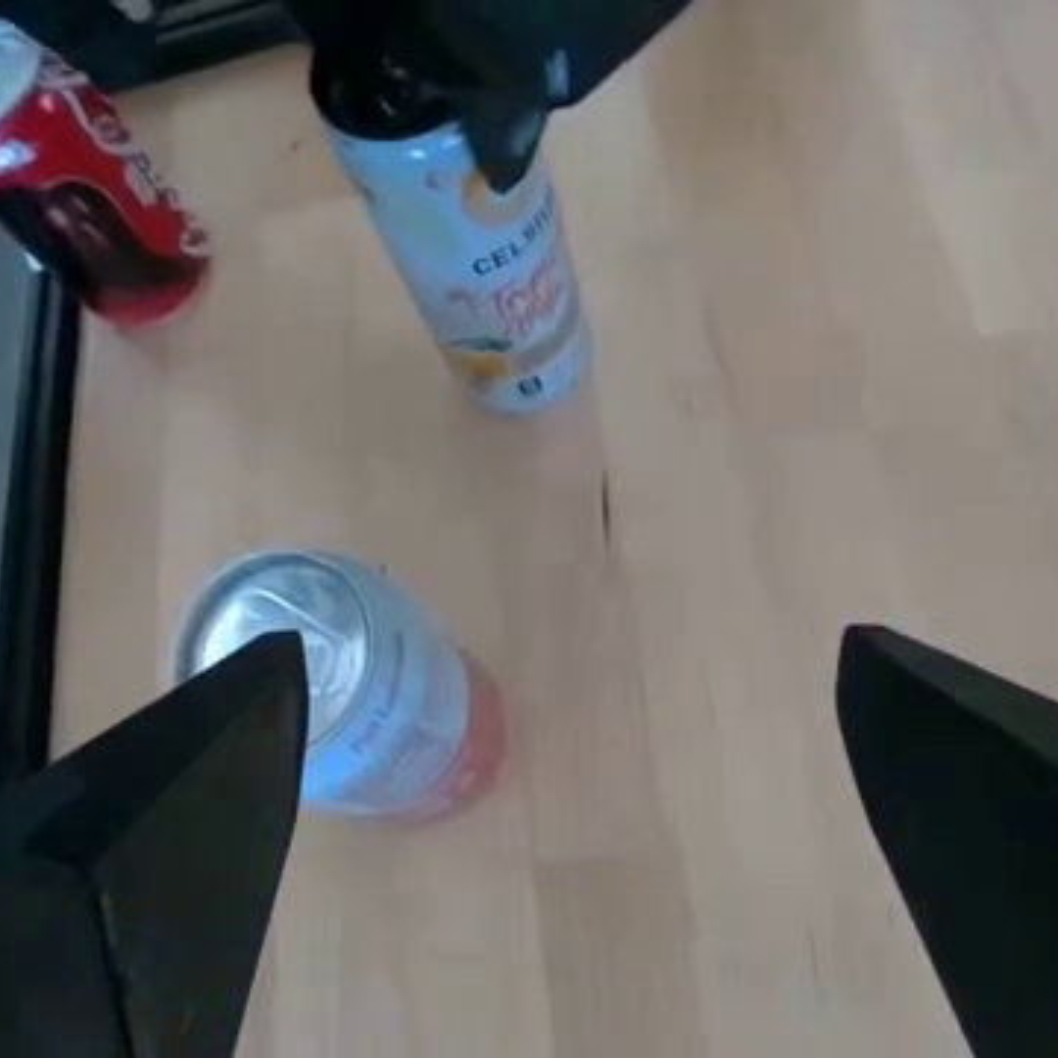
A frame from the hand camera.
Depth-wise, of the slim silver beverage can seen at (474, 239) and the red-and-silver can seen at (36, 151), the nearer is the slim silver beverage can.
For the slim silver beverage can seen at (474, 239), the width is 5.3 centimetres.
